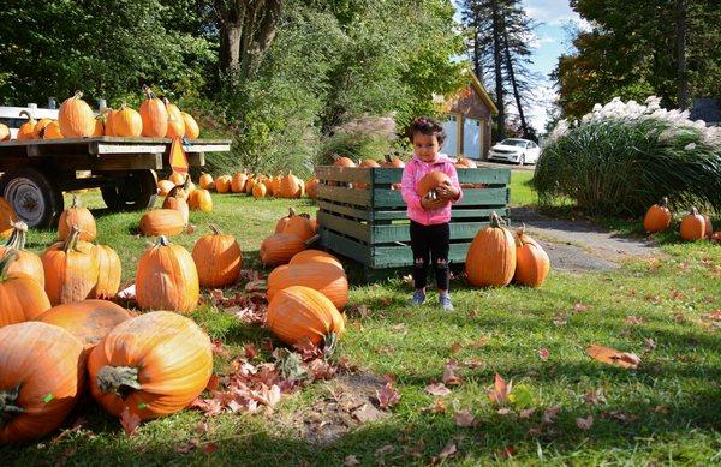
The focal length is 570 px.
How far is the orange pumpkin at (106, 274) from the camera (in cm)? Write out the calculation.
Opposite edges: (105, 244), (108, 298)
True span ≈ 37.3 cm
Apparent span = √((108 − 105)² + (298 − 244)²) = 54 px
Distance = focal length × true span ÷ apparent span = 570 × 37.3 ÷ 54 = 393.7 cm
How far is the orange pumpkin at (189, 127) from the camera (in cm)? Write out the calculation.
Opposite edges: (185, 112), (190, 140)
True span ≈ 40.7 cm
Apparent span = √((190 − 185)² + (140 − 112)²) = 28 px
Distance = focal length × true span ÷ apparent span = 570 × 40.7 ÷ 28 = 828.5 cm
